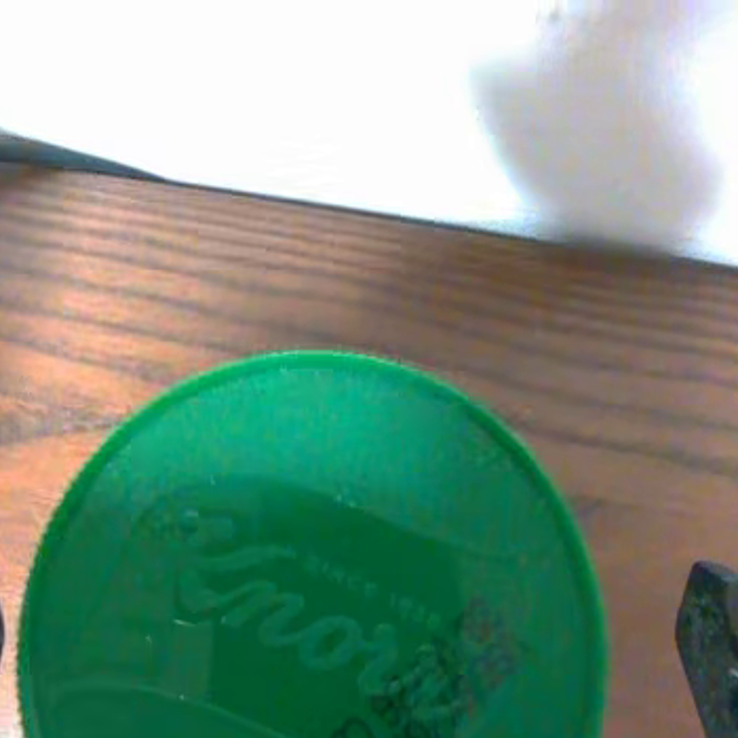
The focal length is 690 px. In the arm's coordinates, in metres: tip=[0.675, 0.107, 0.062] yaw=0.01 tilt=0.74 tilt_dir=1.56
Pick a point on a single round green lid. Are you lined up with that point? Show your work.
Single round green lid: pixel (315, 536)
Where the gripper would land, going straight down: (325, 627)
Offset right in the image: about -0.002 m
Offset up in the image: about 0.010 m
Image right, in the arm's axes = (cos(yaw), sin(yaw)) = (cos(0.01), sin(0.01)) = (1.000, 0.010)
Image up, in the arm's axes = (-sin(yaw), cos(yaw)) = (-0.010, 1.000)
Move = offset right * image right + offset up * image up = -0.002 * (1.000, 0.010) + 0.010 * (-0.010, 1.000) = (-0.002, 0.010) m
Target = tip + move = (0.675, 0.107) + (-0.002, 0.010) = (0.673, 0.117) m
Distance to move = sqrt((-0.002)^2 + 0.010^2) = 0.010 m
Lined up (within 0.02 m)? 0.010 < 0.02, so yes
